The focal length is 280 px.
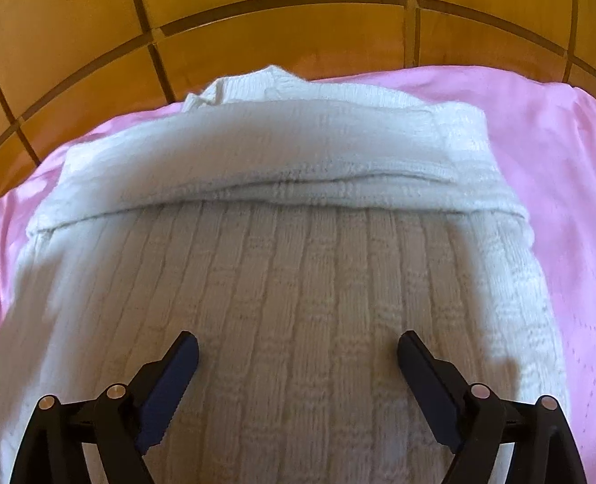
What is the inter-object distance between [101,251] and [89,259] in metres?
0.01

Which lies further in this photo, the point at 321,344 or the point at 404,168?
the point at 404,168

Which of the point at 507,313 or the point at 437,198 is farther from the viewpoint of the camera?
the point at 437,198

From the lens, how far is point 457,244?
132 mm

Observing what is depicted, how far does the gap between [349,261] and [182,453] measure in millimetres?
120

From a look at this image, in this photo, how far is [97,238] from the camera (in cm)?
16.3

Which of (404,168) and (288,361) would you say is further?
(404,168)

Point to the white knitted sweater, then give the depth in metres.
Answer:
(299,304), 0.122 metres

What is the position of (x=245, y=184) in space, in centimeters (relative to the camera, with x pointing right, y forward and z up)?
(-3.1, 15.8, 3.4)

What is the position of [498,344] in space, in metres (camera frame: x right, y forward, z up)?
(0.094, 0.097, -0.046)

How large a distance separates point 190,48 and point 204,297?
1.231 feet

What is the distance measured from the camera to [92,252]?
0.513 ft

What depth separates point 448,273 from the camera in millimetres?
124

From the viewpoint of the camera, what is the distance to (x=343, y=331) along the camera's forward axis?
113mm

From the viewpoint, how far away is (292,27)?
0.30 meters

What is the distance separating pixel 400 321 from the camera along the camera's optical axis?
113 mm

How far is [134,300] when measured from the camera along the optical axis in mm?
131

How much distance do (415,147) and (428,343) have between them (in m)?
0.13
